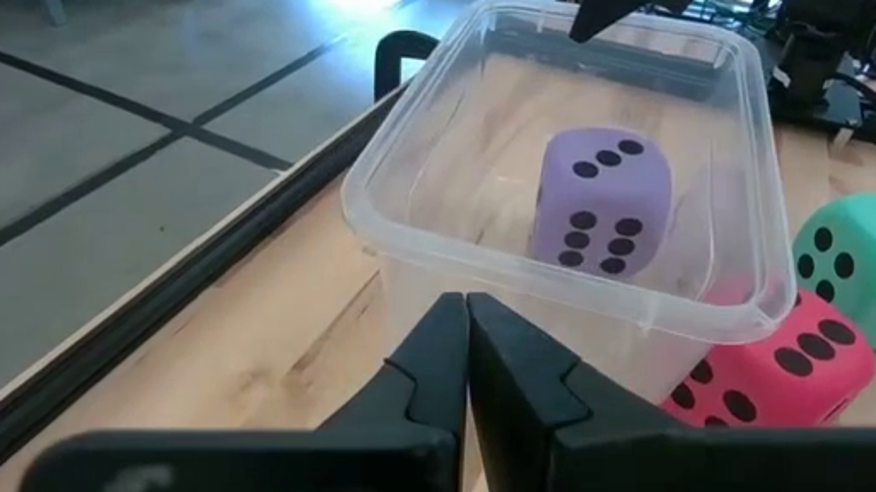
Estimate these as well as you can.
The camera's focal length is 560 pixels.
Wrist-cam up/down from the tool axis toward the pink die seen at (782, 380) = down
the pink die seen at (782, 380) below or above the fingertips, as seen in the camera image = below
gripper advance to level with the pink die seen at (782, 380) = 13 cm
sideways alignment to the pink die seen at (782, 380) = right by 16 cm
